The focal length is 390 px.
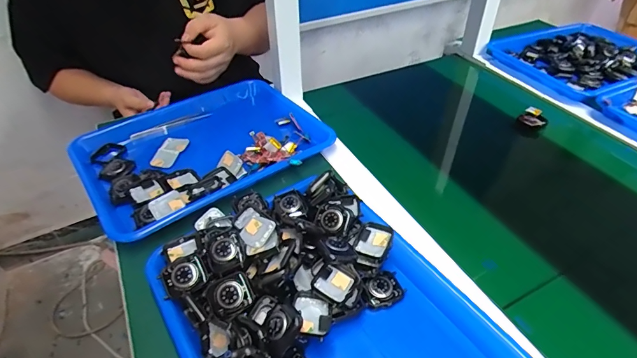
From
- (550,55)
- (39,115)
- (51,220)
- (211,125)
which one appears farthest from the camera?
(51,220)

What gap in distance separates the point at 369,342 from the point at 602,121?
1.831 ft

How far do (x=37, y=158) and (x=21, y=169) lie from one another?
6.4cm

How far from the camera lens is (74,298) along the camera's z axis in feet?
3.98

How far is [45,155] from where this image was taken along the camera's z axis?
1142 mm

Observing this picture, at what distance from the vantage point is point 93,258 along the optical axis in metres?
1.31

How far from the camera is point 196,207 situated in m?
0.48

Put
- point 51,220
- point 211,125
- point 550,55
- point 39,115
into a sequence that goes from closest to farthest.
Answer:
point 211,125, point 550,55, point 39,115, point 51,220

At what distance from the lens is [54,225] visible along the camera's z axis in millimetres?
1265

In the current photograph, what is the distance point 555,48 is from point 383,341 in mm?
743

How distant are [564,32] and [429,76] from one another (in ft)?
1.05

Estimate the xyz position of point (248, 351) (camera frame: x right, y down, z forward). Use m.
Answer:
(-0.059, 0.145, 0.325)

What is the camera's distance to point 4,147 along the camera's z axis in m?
1.11

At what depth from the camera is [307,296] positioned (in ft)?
1.23

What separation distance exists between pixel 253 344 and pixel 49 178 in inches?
45.70

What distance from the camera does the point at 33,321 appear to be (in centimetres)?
111.9

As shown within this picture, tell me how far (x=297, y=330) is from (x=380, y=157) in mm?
534

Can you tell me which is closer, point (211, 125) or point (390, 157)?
point (211, 125)

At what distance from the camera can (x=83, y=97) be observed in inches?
33.84

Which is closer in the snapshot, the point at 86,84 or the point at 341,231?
the point at 341,231

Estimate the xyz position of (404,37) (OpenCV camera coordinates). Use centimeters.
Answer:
(33.7, -55.3, 151.3)

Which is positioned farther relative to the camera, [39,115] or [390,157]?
[39,115]

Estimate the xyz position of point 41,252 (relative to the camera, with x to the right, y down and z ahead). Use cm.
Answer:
(-92.5, 24.6, 129.7)
